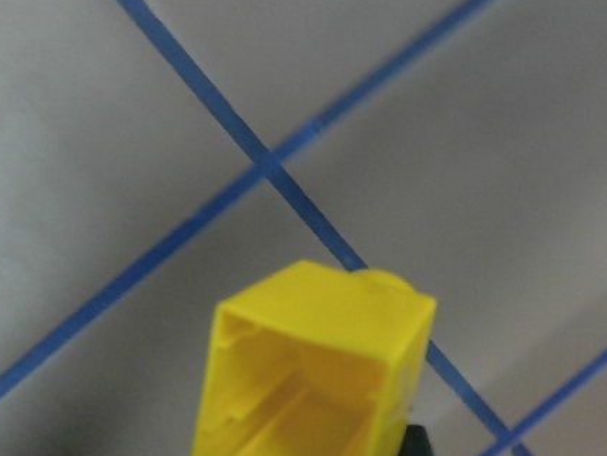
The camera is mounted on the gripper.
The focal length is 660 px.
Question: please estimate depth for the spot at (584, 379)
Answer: 416 mm

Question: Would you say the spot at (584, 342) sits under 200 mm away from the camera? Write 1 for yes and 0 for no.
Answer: 0

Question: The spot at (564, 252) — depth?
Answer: 391 mm

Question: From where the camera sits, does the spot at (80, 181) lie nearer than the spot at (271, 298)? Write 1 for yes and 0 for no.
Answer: 0

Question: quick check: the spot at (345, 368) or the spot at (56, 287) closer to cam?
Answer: The spot at (345, 368)

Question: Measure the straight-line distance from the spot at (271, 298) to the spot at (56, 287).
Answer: 247 mm

